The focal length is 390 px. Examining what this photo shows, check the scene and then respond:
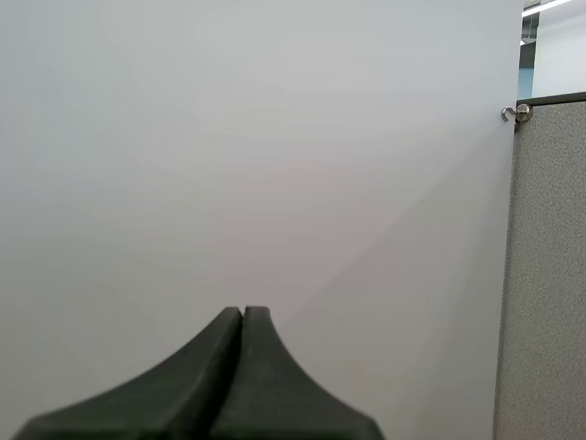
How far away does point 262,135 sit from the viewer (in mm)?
374

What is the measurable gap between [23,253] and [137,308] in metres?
0.11

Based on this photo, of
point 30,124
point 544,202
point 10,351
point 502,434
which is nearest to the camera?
point 30,124

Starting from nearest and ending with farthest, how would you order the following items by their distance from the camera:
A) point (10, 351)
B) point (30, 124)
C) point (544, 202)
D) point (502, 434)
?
point (30, 124) → point (10, 351) → point (544, 202) → point (502, 434)

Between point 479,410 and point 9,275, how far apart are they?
1.993 ft

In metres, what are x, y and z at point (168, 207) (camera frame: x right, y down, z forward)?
(-0.117, -0.012, 0.362)

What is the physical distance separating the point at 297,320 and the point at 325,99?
239 mm

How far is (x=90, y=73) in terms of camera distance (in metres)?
0.32

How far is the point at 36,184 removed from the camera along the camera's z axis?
12.72 inches

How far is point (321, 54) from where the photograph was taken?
0.37 meters

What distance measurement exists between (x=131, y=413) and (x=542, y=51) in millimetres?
3442

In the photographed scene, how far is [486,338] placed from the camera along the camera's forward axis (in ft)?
1.76

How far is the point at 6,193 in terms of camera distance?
31.8 centimetres

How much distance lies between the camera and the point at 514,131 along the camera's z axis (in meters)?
0.48

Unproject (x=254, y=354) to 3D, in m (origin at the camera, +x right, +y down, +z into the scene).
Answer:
(-0.008, 0.029, 0.084)

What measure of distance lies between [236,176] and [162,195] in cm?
7.1

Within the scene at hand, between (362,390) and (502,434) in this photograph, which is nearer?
(362,390)

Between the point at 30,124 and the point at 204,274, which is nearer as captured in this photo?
the point at 30,124

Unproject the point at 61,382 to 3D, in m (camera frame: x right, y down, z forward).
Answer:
(-0.223, 0.157, 0.368)

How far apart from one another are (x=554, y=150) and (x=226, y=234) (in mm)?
388

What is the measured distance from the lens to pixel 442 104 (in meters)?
0.43

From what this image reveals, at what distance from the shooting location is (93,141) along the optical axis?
32.9 centimetres
